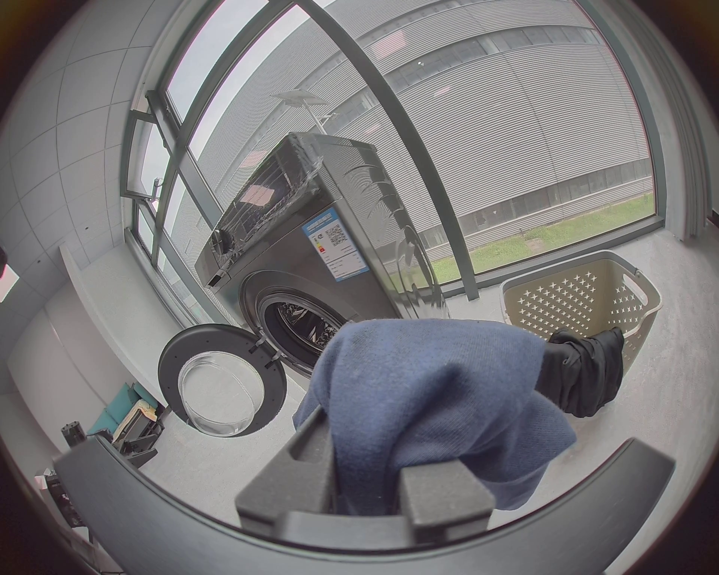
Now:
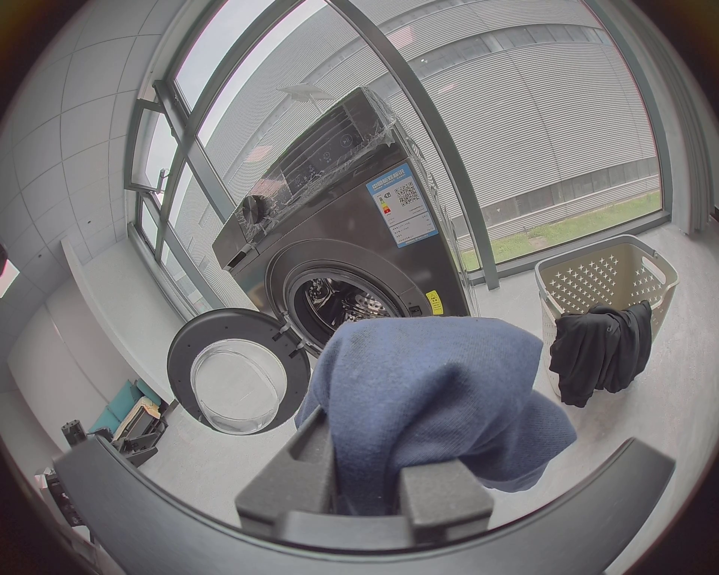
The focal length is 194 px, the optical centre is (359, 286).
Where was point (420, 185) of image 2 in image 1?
[347, 227]
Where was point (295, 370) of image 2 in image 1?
[271, 379]
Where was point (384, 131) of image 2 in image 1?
[307, 180]
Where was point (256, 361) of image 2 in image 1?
[234, 372]
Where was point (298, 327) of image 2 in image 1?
[272, 341]
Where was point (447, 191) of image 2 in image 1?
[424, 201]
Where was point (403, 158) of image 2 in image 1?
[329, 203]
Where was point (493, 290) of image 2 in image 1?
[473, 301]
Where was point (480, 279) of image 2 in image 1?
[458, 290]
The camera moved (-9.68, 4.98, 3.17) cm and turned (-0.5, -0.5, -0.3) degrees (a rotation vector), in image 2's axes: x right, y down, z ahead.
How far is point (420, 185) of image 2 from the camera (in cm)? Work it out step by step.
Match in image 1: (347, 227)
Lens distortion: too large to triangulate
Depth ≈ 23.8 cm
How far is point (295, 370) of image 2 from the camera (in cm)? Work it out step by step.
Match in image 1: (271, 379)
Lens distortion: too large to triangulate
Depth ≈ 56.7 cm
